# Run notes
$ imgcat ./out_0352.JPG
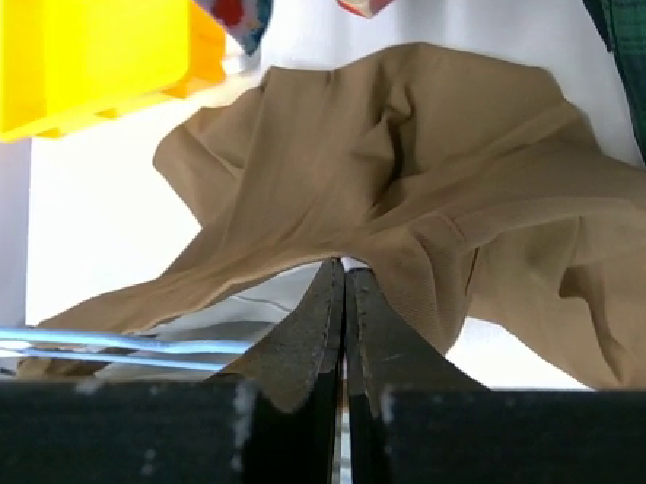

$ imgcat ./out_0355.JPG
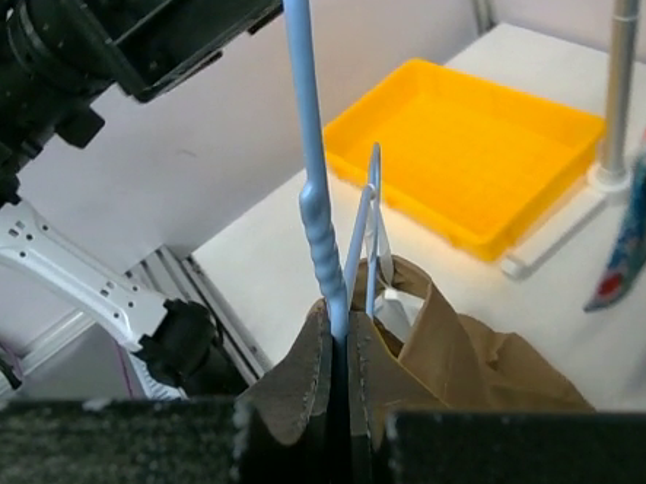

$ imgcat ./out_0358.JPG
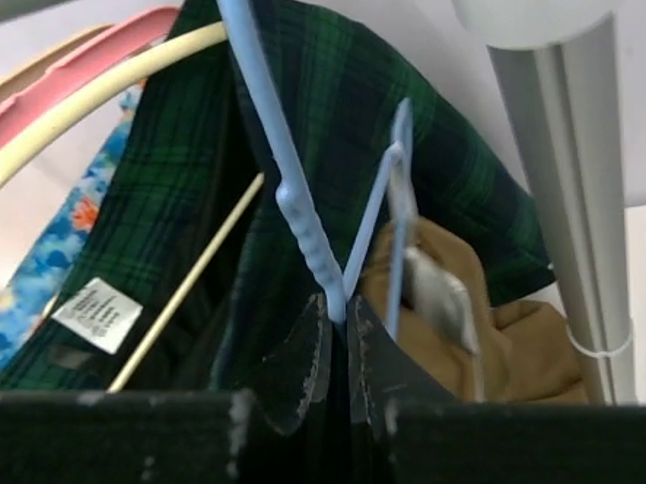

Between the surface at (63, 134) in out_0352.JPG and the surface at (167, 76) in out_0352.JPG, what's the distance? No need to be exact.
Roughly 28 centimetres.
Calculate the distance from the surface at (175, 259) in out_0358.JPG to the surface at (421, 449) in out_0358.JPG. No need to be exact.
The distance is about 27 centimetres.
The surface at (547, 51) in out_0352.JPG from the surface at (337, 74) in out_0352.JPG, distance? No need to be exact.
About 17 centimetres, straight-line.
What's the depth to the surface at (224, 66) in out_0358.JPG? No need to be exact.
Around 27 centimetres.
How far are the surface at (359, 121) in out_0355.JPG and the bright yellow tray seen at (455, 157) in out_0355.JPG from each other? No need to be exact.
Close to 18 centimetres.
